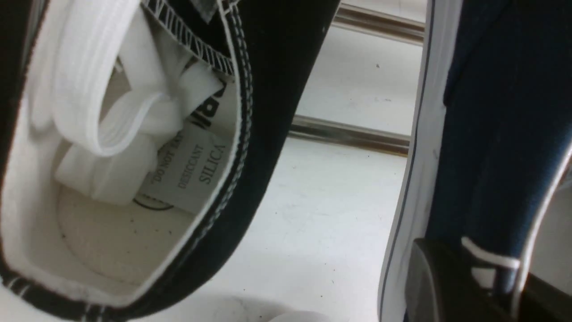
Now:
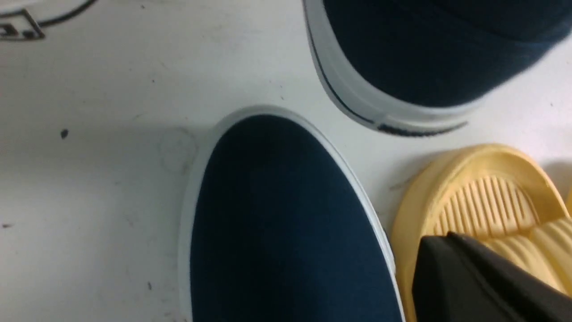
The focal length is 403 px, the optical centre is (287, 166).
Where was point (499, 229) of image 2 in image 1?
out of view
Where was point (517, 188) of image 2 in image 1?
out of view
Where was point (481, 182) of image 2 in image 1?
out of view
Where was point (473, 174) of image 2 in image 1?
out of view
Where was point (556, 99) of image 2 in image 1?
out of view
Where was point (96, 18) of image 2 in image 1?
hidden
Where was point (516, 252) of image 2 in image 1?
out of view
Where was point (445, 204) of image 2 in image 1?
out of view
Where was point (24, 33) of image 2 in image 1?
hidden
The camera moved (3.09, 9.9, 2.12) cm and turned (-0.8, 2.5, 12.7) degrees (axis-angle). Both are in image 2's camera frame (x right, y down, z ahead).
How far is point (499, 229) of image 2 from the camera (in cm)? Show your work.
In image 1: out of view, so can't triangulate
Estimated depth ≈ 20.8 cm
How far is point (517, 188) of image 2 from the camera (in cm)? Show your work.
In image 1: out of view, so can't triangulate
Estimated depth ≈ 21.9 cm
